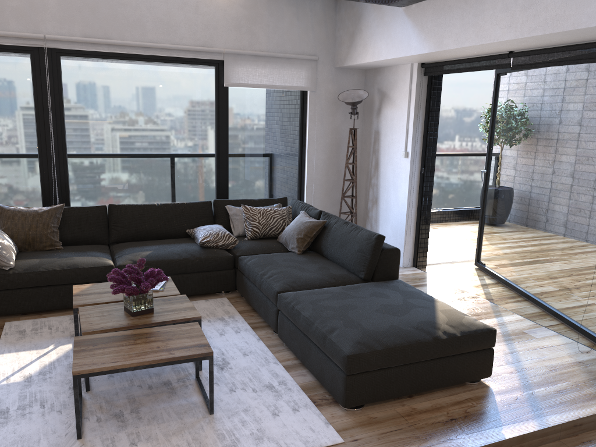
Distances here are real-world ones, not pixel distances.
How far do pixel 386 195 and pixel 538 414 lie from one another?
10.4 feet

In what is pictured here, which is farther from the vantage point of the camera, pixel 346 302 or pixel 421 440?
pixel 346 302

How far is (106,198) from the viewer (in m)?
5.13

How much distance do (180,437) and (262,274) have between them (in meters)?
1.59

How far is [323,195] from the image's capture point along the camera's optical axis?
598 centimetres

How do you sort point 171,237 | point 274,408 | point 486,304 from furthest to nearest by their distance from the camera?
point 171,237, point 486,304, point 274,408

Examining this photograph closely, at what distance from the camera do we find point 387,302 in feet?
10.8

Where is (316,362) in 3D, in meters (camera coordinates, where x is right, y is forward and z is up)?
(0.11, 2.97, -0.75)

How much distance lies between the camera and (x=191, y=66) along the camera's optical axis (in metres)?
5.18

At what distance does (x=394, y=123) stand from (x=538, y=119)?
1.41 metres

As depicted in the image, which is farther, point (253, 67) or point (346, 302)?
point (253, 67)

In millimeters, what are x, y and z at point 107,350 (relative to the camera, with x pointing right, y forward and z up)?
(-949, 2568, -590)

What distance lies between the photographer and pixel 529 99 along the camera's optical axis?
4.61 meters

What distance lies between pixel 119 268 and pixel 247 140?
2.16 m

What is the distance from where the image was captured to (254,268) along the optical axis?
13.2 ft

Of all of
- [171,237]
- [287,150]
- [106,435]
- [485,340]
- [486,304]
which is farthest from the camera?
[287,150]

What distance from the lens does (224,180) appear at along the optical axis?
553 cm

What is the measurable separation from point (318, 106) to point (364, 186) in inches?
41.9

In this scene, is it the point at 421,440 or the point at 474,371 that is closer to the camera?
the point at 421,440

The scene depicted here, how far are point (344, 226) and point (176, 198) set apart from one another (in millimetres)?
2066

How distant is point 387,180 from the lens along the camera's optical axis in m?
5.56

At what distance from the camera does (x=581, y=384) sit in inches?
122

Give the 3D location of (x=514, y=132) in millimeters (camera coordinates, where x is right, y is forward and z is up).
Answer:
(2041, 4871, 935)
